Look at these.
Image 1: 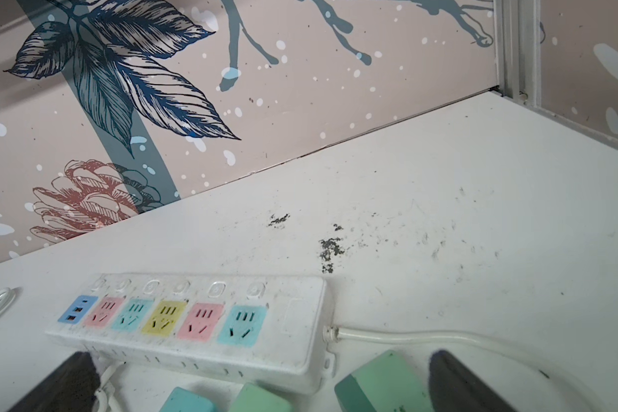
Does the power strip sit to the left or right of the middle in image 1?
left
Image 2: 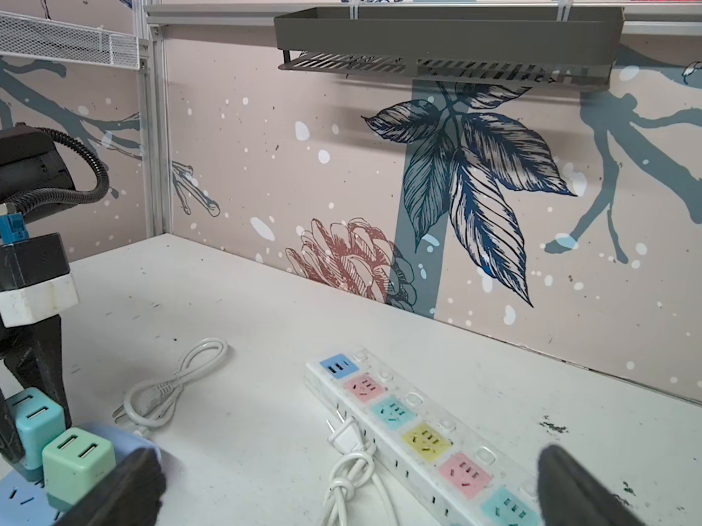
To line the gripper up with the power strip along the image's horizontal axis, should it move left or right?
right
